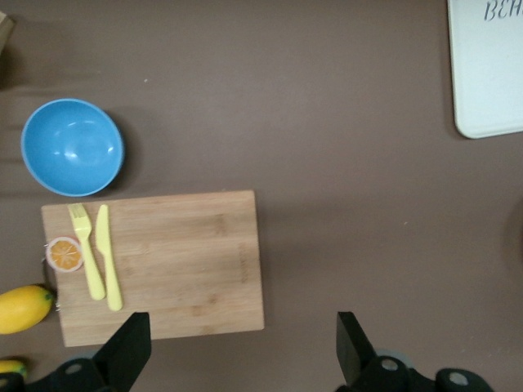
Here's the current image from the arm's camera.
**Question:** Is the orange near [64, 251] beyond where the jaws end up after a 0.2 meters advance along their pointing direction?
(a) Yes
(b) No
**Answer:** (a) Yes

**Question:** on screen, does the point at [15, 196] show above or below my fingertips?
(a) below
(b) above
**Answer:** (b) above

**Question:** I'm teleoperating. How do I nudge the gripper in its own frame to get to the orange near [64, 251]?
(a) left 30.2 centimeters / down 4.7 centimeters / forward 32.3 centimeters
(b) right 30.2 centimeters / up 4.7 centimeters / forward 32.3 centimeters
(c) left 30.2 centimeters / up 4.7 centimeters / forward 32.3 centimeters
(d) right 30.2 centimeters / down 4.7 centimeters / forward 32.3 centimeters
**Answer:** (a) left 30.2 centimeters / down 4.7 centimeters / forward 32.3 centimeters

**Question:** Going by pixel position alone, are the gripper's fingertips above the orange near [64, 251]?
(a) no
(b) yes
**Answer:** (a) no

